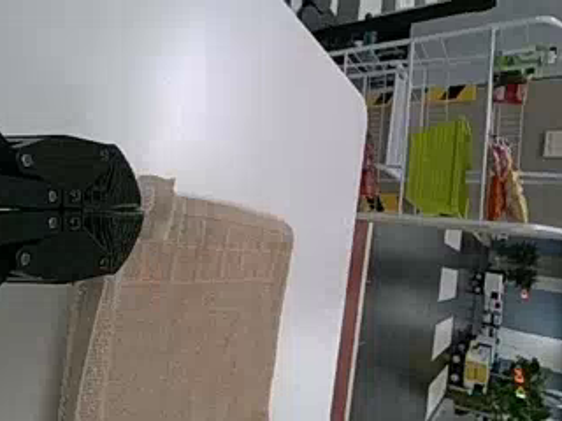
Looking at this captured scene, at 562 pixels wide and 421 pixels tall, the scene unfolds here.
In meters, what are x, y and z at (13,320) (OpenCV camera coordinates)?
(-0.166, 0.068, 0.228)

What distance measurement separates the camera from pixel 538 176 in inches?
63.19

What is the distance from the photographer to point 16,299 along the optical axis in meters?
0.228

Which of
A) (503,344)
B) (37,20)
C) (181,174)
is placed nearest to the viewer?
(37,20)

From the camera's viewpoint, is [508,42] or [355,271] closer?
[508,42]

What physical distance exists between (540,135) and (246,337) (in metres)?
2.011

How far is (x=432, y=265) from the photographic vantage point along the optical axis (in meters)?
5.543

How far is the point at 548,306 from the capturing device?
10788 mm

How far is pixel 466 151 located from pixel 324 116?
1.158m

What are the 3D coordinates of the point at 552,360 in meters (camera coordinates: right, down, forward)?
(7.140, 3.962, 10.179)

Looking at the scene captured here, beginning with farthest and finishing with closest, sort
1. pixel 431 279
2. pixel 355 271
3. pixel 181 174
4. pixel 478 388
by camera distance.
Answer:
pixel 478 388, pixel 431 279, pixel 355 271, pixel 181 174

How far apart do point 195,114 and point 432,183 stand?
1.252 meters

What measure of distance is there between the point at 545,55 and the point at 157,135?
59.72 inches

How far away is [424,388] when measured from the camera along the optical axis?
5.601 m

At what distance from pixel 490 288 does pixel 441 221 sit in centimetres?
1141.0

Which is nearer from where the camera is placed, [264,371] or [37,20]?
[37,20]

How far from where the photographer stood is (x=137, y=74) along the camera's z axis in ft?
0.927

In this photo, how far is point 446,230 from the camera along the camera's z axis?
20.793 feet

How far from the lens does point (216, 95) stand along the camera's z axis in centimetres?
35.4

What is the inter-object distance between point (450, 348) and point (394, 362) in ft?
14.202

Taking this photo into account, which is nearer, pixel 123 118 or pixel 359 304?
pixel 123 118

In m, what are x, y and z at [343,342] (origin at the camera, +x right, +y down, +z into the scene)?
(0.467, 1.002, 2.888)

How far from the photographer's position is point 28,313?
0.772ft
